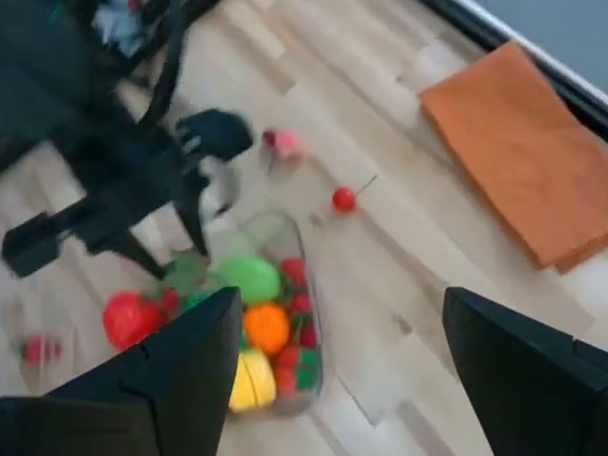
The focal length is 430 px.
Q: Where does the orange cloth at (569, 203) sit laterally compared with the fingertips? (Unit: inches) No need to be exact.
A: 9 right
Q: How far are the fingers' ends from the small red cherry at (343, 196)? (Unit: inches) No need to be exact. Just the number.
A: 14
Q: How far is the orange cloth beyond where the jaws currently end, along the gripper axis? (Unit: inches) No need to be exact. Just the number.
A: 12
